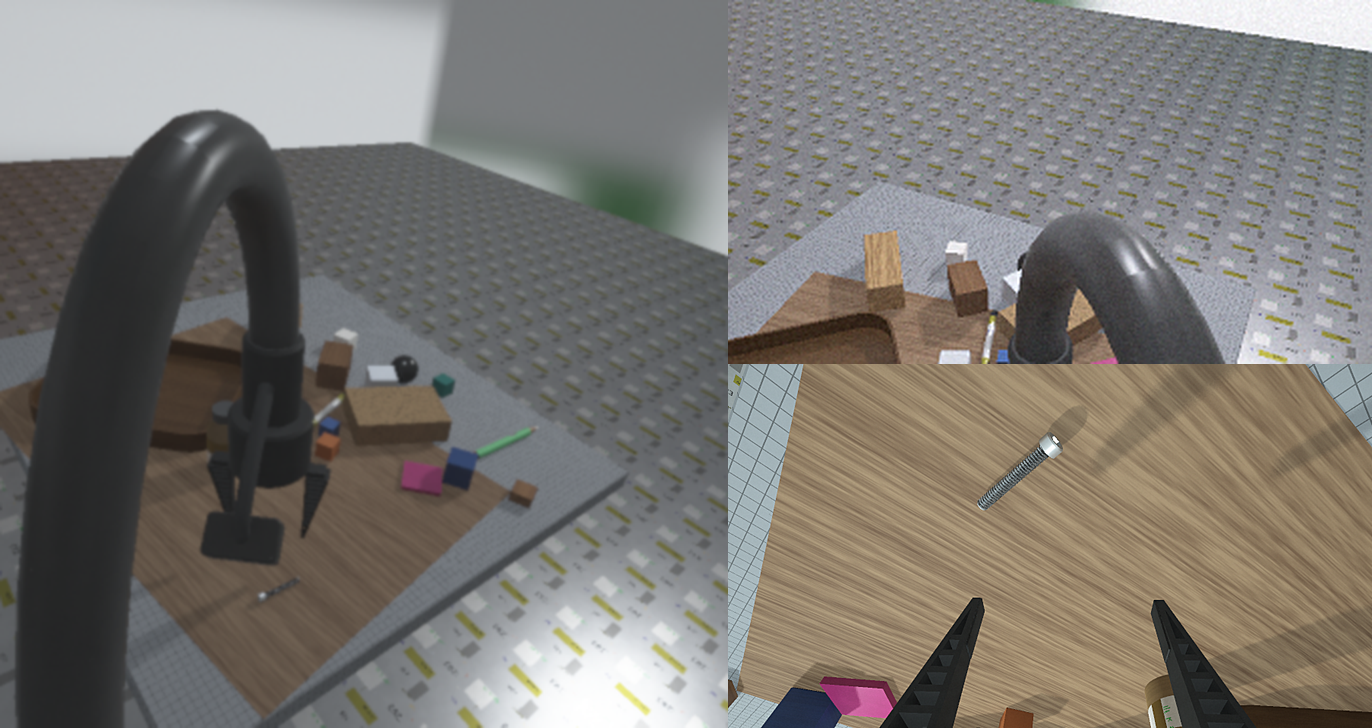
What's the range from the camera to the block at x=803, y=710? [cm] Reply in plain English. It's roughly 25 centimeters from the lens.
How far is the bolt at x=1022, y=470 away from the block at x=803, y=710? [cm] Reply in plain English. 27 centimeters
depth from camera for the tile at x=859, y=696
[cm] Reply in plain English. 25 centimeters.
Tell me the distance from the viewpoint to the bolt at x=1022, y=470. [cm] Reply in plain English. Roughly 13 centimeters from the viewpoint.
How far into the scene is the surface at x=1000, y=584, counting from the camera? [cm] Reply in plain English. Depth: 18 centimeters.
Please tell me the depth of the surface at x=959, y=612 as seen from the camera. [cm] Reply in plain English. Estimated at 19 centimeters.
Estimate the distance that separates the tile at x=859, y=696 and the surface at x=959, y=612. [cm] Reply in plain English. I'd say 14 centimeters.
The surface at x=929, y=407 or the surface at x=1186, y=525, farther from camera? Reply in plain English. The surface at x=1186, y=525 is the more distant one.
